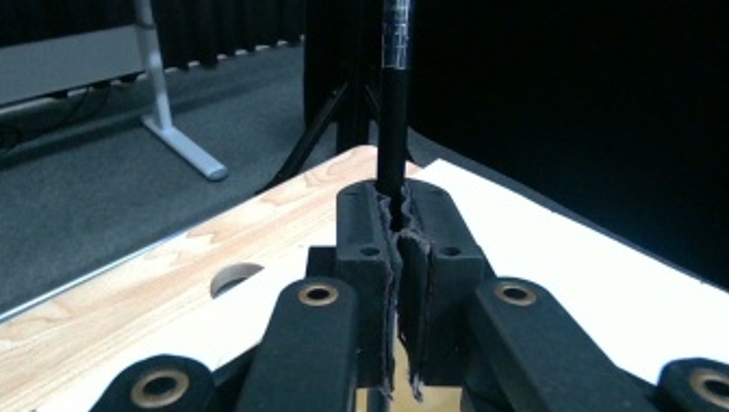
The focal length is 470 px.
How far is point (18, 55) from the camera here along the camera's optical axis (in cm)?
128.6

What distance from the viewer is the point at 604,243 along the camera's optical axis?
1.361 feet

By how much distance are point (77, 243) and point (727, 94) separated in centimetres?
140.1

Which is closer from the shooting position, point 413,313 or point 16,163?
point 413,313

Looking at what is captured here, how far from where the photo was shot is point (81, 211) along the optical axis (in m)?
1.32

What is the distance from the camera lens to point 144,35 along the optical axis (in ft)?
4.82

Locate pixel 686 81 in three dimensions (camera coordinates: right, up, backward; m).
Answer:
(0.438, 0.170, -0.655)

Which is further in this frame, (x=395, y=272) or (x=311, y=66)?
(x=311, y=66)

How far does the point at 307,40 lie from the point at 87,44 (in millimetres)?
678

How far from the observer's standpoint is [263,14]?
7.773 feet

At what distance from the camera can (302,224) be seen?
42.9cm

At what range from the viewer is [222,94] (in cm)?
200.4

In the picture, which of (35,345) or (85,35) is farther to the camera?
(85,35)

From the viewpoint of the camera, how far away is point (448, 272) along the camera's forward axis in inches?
3.12

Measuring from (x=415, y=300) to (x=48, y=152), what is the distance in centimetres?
182.2

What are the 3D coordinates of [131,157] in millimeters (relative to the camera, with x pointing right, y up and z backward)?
(-800, 167, -1568)

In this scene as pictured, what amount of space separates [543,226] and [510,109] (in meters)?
0.50

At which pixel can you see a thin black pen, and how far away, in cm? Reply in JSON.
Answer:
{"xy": [395, 87], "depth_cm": 10.0}
